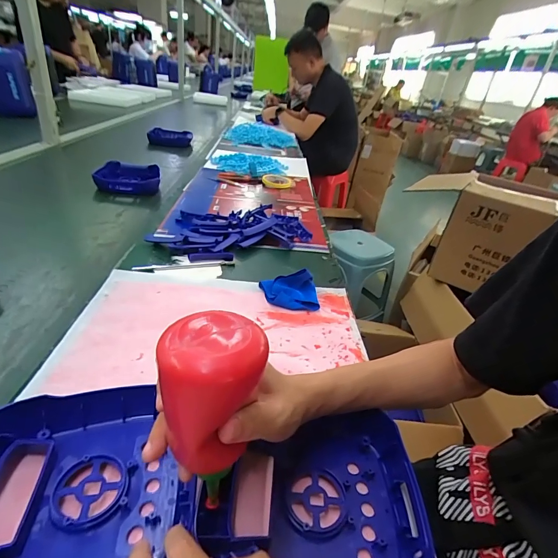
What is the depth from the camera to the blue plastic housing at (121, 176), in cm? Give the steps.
Edge pixels: (91, 175), (160, 181)
Real size across the view ≈ 19.2 cm
Apparent size = √((160 − 91)² + (181 − 175)²) = 69 px
Focal length ≈ 340 px
Distance from the camera = focal length × real size ÷ apparent size = 340 × 19.2 ÷ 69 = 94.6 cm
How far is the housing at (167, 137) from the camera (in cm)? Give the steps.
Edge pixels: (146, 135), (192, 140)
Real size across the view ≈ 19.4 cm
Apparent size = √((192 − 146)² + (140 − 135)²) = 46 px
Distance from the camera = focal length × real size ÷ apparent size = 340 × 19.4 ÷ 46 = 143.4 cm
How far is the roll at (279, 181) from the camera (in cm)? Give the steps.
Edge pixels: (261, 180), (294, 183)
Real size across the view ≈ 11.1 cm
Apparent size = √((294 − 261)² + (183 − 180)²) = 33 px
Distance from the camera = focal length × real size ÷ apparent size = 340 × 11.1 ÷ 33 = 114.4 cm
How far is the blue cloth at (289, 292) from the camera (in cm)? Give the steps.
Edge pixels: (259, 287), (315, 287)
Real size across the view ≈ 9.5 cm
Apparent size = 315 − 259 = 56 px
Distance from the camera = focal length × real size ÷ apparent size = 340 × 9.5 ÷ 56 = 57.7 cm
